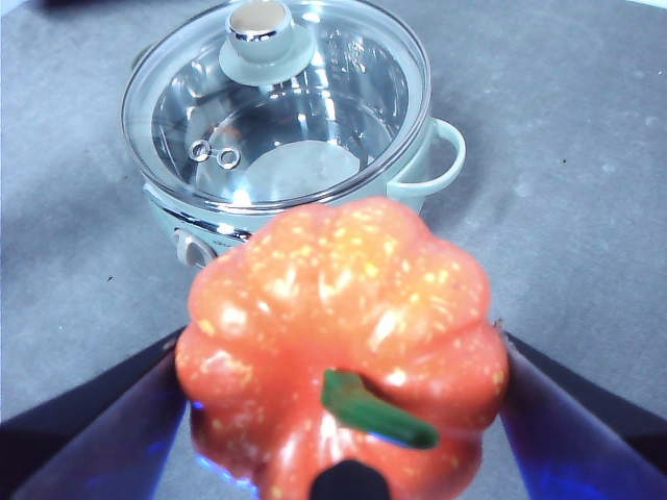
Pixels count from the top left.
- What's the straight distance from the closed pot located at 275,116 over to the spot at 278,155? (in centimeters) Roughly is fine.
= 4
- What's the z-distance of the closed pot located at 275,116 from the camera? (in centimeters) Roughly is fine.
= 49
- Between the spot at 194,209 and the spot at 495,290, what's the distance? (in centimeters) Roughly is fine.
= 26
